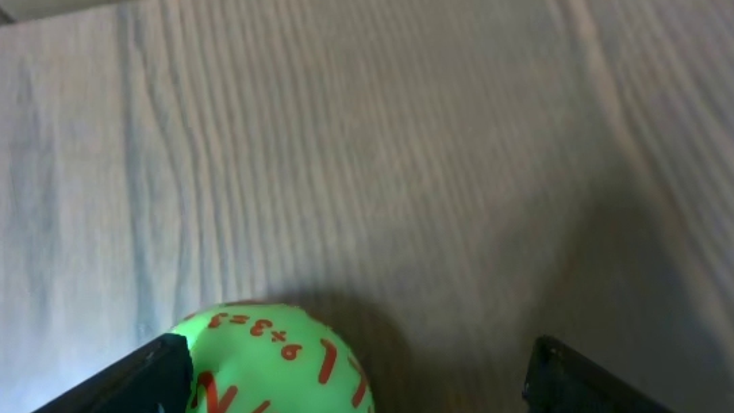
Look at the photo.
The depth at the point at [39, 75] is 18 cm.
In this image, the depth of the point at [210, 251] is roughly 16 cm.
Relative to the point at [558, 377], the point at [223, 253] is further back by 8 cm.
Checking the point at [91, 23] against the point at [506, 386], the one with less depth is the point at [506, 386].
